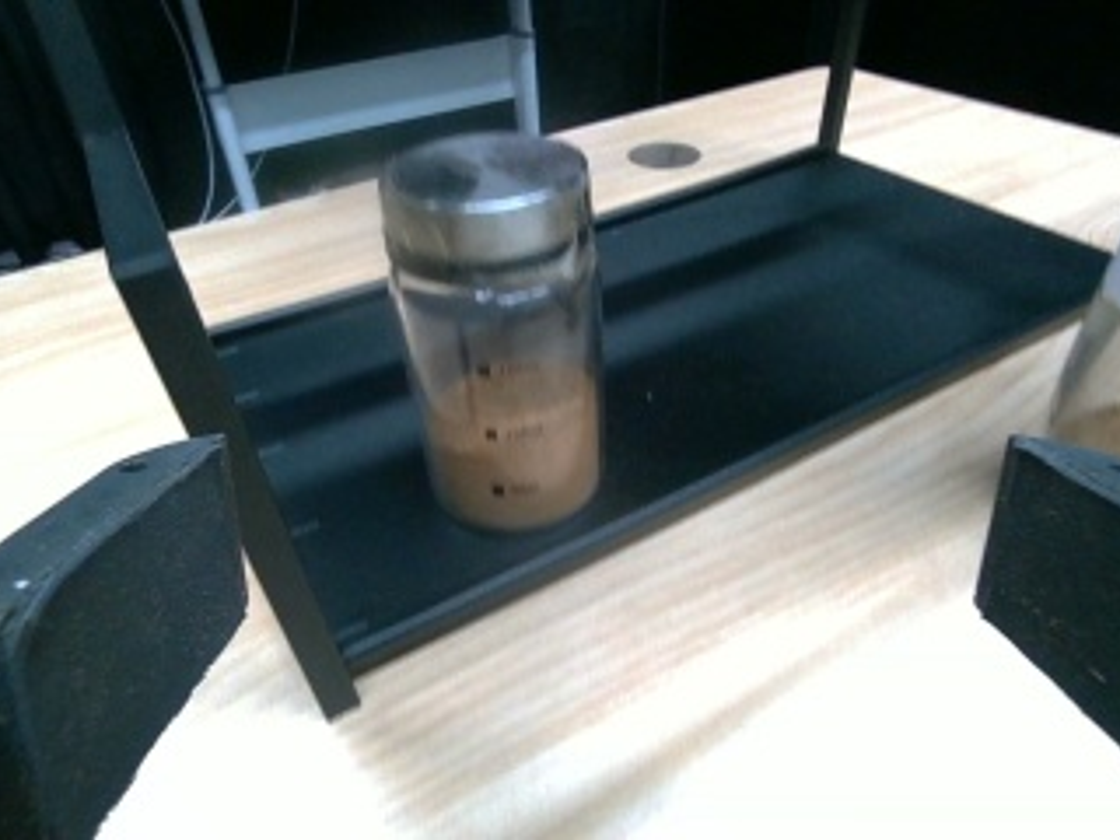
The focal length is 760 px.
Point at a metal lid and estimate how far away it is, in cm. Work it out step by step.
Location: (488, 201)
Endpoints: (379, 199), (586, 199)
Span in pixels = 586 − 379 = 207 px
True span ≈ 5.3 cm
Distance from the camera = focal length × true span ÷ span in pixels = 760 × 5.3 ÷ 207 = 19.5 cm
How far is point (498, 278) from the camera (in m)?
0.195
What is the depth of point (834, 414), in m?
0.278
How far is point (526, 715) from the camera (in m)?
0.210
